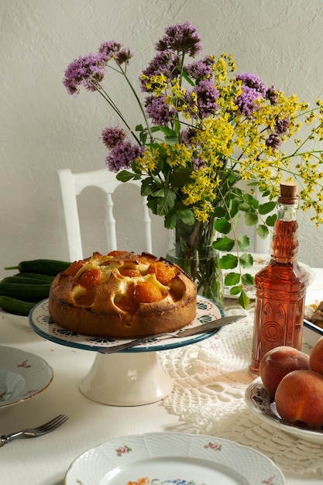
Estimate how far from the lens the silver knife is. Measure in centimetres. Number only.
144
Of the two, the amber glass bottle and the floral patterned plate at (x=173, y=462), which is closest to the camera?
floral patterned plate
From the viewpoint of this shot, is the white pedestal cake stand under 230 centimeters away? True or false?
True
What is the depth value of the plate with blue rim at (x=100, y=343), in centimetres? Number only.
141
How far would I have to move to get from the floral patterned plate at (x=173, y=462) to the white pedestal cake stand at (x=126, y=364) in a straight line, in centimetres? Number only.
24
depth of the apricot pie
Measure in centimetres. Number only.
146
